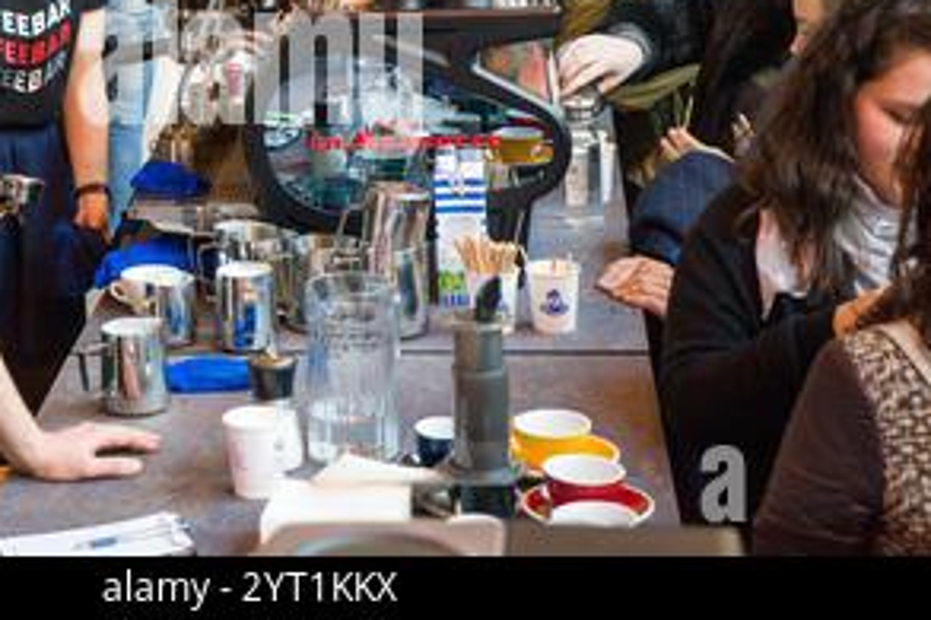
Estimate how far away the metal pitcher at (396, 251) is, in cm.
270.7
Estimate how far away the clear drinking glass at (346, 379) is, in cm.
235.4
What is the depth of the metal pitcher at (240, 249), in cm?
287.8
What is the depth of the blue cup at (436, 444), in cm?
226.8
